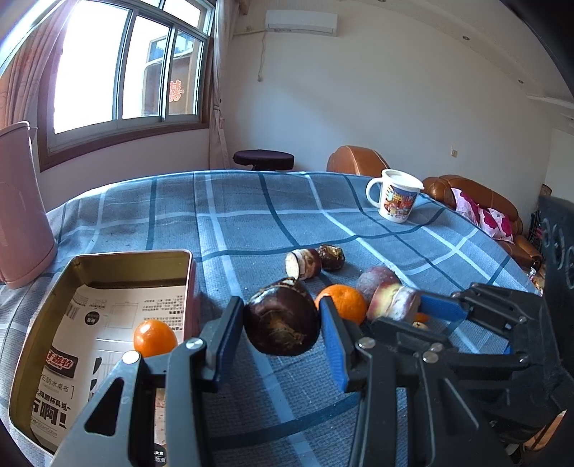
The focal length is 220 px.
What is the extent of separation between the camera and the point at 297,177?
441 millimetres

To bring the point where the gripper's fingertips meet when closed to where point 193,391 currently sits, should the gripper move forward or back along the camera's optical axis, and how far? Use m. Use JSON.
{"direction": "back", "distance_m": 0.077}

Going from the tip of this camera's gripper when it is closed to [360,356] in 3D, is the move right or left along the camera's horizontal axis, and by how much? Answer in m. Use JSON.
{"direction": "right", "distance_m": 0.030}

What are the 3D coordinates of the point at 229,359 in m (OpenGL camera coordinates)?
(-0.021, -0.047, -0.081)

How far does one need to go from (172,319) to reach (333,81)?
2.601 m

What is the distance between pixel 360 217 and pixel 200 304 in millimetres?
358

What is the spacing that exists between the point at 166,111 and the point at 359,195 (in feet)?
5.654

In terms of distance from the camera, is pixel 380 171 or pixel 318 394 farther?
pixel 380 171

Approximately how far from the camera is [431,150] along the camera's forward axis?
202.3 cm

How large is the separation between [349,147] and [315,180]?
121.4 centimetres

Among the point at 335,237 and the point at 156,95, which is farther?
the point at 156,95

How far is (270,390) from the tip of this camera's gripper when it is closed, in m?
0.069

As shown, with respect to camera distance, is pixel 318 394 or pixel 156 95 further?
pixel 156 95

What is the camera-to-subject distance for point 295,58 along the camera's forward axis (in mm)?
1762

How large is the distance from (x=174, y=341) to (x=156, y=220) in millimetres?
233

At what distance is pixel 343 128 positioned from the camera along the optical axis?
2.117m

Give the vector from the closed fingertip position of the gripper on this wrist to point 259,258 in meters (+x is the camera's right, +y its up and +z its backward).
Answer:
(-0.026, 0.019, -0.143)

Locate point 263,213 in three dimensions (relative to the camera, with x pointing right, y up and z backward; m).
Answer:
(-0.030, 0.056, -0.371)

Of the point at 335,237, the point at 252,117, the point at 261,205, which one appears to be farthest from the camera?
the point at 252,117

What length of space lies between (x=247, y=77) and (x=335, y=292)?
265.8 cm

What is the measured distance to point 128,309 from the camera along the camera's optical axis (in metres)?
0.173

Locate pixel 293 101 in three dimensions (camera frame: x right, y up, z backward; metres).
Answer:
(0.149, 1.596, -2.041)

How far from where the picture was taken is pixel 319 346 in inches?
6.74

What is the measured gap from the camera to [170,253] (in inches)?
7.43

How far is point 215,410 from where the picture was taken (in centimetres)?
11.4

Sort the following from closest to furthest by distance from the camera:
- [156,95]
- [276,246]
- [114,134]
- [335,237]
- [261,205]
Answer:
[276,246] → [335,237] → [261,205] → [114,134] → [156,95]

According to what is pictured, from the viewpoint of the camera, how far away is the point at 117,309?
0.554 ft
